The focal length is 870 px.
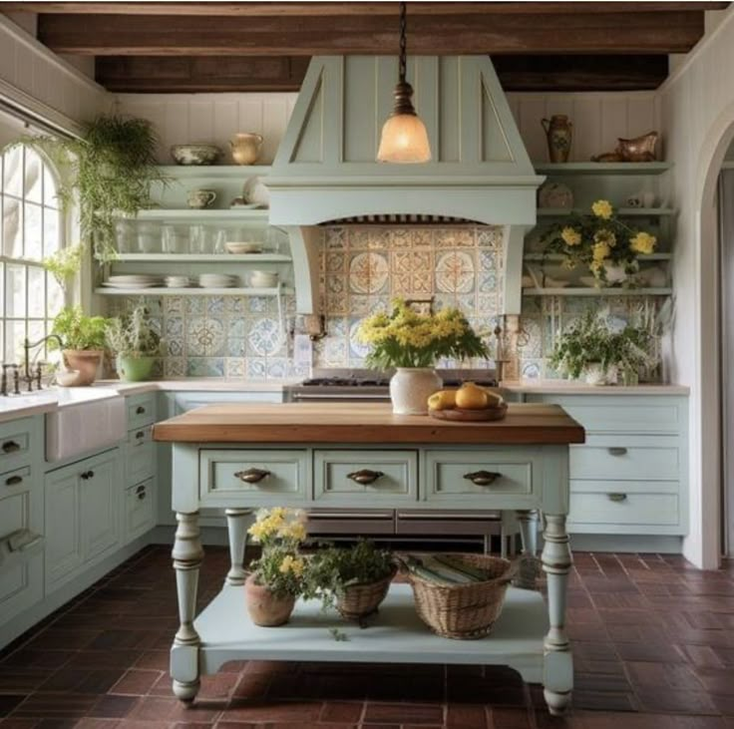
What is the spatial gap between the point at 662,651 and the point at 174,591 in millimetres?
2272

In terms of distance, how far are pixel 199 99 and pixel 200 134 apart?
0.75 ft

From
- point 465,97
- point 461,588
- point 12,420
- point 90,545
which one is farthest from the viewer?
point 465,97

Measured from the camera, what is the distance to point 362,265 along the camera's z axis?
5.74 meters

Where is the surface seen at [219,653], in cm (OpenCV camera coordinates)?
(-50, 98, 295)

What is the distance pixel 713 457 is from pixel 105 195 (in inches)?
153

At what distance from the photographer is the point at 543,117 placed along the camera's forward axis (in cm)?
568

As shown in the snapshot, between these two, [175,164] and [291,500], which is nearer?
[291,500]

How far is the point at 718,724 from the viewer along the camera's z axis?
2.81 meters

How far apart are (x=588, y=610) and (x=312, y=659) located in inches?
63.2

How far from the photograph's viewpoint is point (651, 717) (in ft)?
9.39

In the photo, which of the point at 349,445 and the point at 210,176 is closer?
the point at 349,445

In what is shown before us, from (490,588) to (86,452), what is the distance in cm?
218

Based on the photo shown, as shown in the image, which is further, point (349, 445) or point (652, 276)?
point (652, 276)

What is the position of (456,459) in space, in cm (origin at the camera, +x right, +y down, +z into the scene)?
(29, 31, 288)

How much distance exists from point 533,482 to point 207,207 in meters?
3.53

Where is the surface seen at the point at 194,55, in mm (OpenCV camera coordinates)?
(-1041, -1871, 5266)

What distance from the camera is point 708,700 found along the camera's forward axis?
300 centimetres

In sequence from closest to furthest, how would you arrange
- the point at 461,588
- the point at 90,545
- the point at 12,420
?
1. the point at 461,588
2. the point at 12,420
3. the point at 90,545

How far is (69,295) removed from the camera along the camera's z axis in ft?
17.9

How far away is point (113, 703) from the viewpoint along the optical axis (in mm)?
2984

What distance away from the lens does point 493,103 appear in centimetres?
507

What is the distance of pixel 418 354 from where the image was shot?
3174 millimetres
